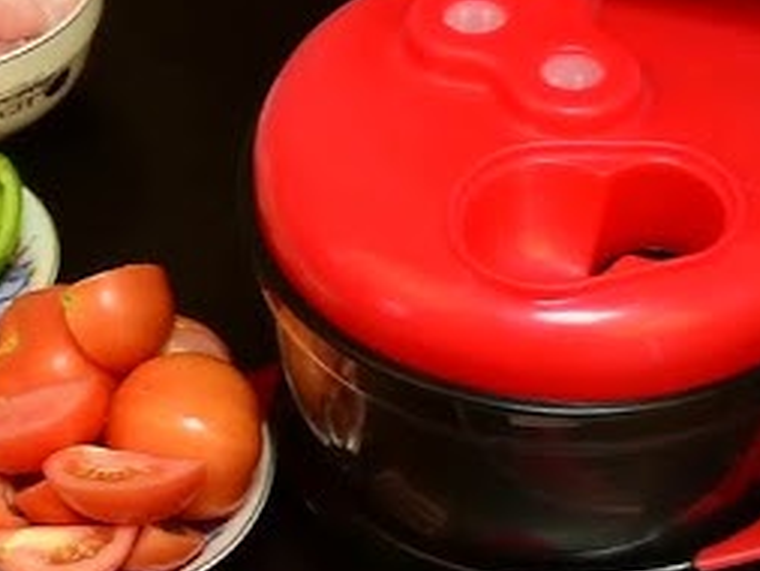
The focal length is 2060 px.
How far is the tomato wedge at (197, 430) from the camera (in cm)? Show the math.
Endpoints: (188, 352), (188, 520)
Real span ≈ 6.6 cm
Span in pixels = 520 - 352 = 168 px
Depth = focal length × real span / span in pixels = 2060 × 6.6 / 168 = 80.9 cm
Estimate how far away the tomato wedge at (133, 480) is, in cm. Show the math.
Endpoints: (42, 471), (197, 494)
Real span ≈ 6.0 cm
Span in pixels = √((197 - 42)² + (494 - 471)²) = 157 px
Depth = focal length × real span / span in pixels = 2060 × 6.0 / 157 = 78.7 cm
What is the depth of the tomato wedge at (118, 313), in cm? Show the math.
Endpoints: (69, 335), (173, 300)
Real span ≈ 4.5 cm
Span in pixels = √((173 - 69)² + (335 - 300)²) = 110 px
Depth = focal length × real span / span in pixels = 2060 × 4.5 / 110 = 84.3 cm
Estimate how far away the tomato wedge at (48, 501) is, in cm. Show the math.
Endpoints: (14, 490), (88, 522)
Real span ≈ 3.2 cm
Span in pixels = √((88 - 14)² + (522 - 490)²) = 81 px
Depth = focal length × real span / span in pixels = 2060 × 3.2 / 81 = 81.4 cm
